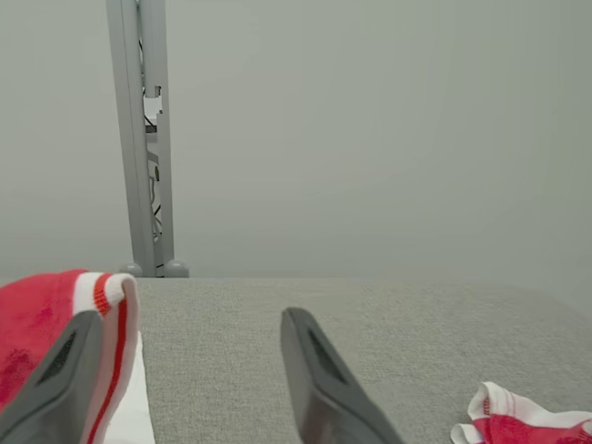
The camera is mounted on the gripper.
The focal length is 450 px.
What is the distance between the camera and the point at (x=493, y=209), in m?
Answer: 0.752 m
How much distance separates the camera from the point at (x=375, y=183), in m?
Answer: 0.709 m
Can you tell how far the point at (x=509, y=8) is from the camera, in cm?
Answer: 65.2 cm
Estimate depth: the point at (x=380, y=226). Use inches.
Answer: 29.0 in
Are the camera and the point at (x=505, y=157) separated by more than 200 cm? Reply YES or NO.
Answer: NO
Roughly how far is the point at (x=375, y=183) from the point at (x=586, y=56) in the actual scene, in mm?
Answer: 292 mm
